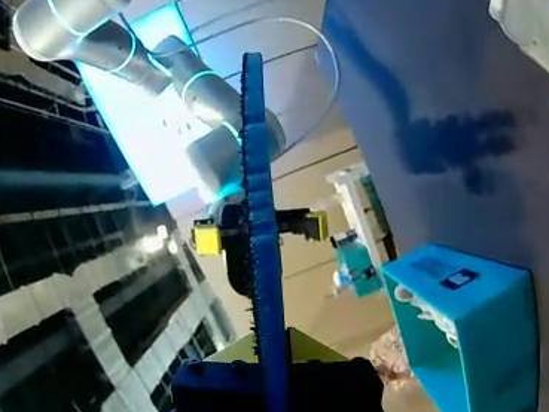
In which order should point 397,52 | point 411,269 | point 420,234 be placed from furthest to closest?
point 420,234 → point 411,269 → point 397,52

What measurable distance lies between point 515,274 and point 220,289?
8.057 feet

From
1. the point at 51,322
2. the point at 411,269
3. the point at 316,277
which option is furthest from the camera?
the point at 51,322

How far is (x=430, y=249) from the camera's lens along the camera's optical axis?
2.055 feet

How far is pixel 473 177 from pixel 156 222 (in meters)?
6.60

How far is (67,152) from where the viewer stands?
4.64m

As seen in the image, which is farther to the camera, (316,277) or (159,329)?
(159,329)

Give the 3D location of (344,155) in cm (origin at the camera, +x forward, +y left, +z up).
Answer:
(226.2, -51.4, 37.3)

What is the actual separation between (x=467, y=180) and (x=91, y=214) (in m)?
5.57

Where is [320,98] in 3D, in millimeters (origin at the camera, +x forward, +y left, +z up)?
(2135, -326, 763)

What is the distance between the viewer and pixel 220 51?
79.82 inches

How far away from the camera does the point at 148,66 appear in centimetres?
56.9

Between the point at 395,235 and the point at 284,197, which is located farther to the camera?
the point at 284,197

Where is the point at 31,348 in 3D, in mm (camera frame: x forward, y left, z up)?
(2848, 3148, -1829)

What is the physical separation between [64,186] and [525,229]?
561.0 centimetres

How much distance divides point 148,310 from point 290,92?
4789 mm

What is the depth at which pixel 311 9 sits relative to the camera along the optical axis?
199.8 centimetres

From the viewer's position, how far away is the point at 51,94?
450.3 centimetres

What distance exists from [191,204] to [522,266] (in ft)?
7.28

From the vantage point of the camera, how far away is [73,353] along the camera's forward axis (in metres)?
3.44

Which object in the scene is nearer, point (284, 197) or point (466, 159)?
point (466, 159)

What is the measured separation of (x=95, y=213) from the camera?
16.053 ft

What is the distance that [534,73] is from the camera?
208 mm
